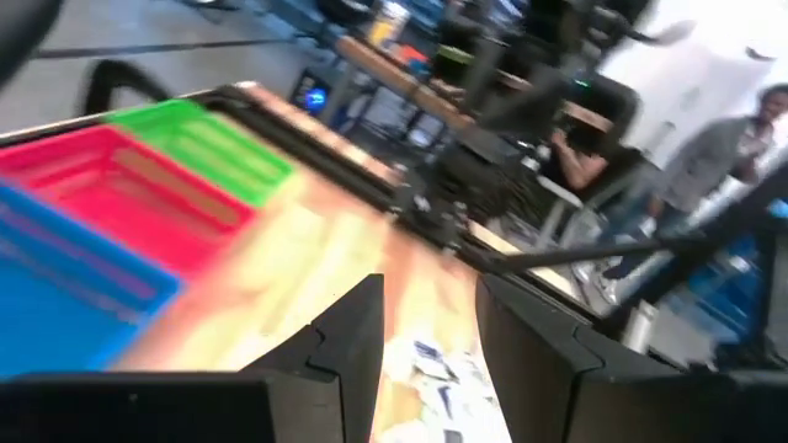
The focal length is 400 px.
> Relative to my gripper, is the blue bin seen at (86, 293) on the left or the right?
Left
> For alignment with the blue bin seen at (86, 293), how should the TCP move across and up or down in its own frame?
Left by 22.1 centimetres, then down by 7.9 centimetres
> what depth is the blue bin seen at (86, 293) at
26.7 centimetres
